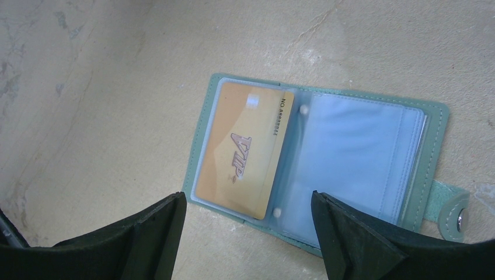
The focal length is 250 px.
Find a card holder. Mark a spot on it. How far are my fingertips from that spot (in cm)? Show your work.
Where the fingertips would meet: pixel (247, 205), depth ~ 14.6 cm
Card holder: pixel (363, 138), depth ~ 14.8 cm
Ahead = object depth - fingertip depth = 14.8 - 14.6 = 0.2 cm
Right of the fingertips ~ 6.8 cm
Down from the fingertips ~ -3.9 cm
Distance = sqrt(ahead**2 + right**2 + down**2) = sqrt(0.2**2 + 6.8**2 + (-3.9)**2) = 7.8 cm
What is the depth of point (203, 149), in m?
0.19
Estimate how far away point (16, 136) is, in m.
0.33
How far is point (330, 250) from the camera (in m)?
0.13
